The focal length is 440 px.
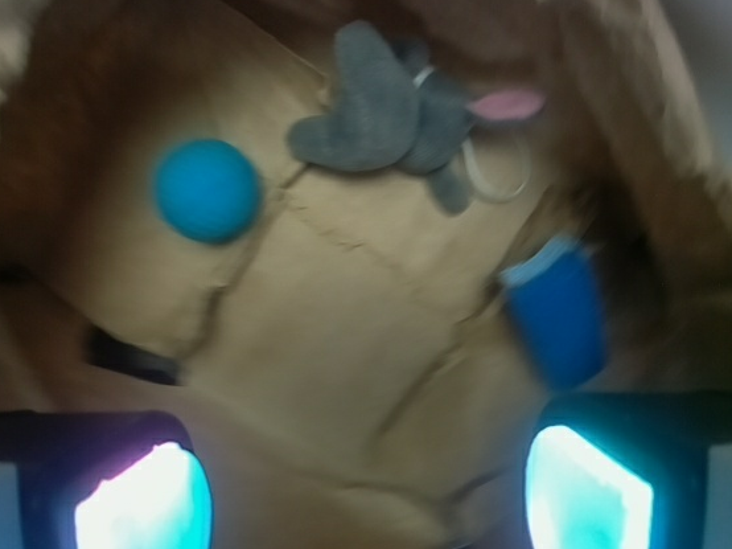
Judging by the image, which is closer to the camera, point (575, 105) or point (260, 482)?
point (575, 105)

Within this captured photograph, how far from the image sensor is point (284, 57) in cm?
18.5

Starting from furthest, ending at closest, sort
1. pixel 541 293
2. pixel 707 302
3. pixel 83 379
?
pixel 83 379 → pixel 541 293 → pixel 707 302

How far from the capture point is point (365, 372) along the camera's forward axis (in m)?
0.212

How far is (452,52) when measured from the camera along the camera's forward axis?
0.172 m

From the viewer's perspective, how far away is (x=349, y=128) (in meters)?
0.155

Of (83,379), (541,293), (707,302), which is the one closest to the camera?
(707,302)

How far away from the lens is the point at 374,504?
218 mm

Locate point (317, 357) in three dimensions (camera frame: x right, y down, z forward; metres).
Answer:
(-0.023, 0.040, 0.210)

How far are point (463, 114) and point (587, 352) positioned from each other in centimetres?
10.9

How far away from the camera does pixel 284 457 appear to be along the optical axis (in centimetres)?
21.4

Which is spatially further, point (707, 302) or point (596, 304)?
point (596, 304)

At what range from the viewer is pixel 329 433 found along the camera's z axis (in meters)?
0.215

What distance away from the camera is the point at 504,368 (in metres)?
0.211

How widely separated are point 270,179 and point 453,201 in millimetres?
83

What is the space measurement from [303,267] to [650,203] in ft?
0.450

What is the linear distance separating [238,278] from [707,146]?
0.176 meters

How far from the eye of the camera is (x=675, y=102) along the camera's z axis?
0.095 meters

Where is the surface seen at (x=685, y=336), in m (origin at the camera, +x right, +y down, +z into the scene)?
(0.104, 0.020, 0.139)

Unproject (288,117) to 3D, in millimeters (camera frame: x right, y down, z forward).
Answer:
(-33, -69, 189)

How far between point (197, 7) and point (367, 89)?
0.098 m

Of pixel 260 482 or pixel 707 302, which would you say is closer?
pixel 707 302
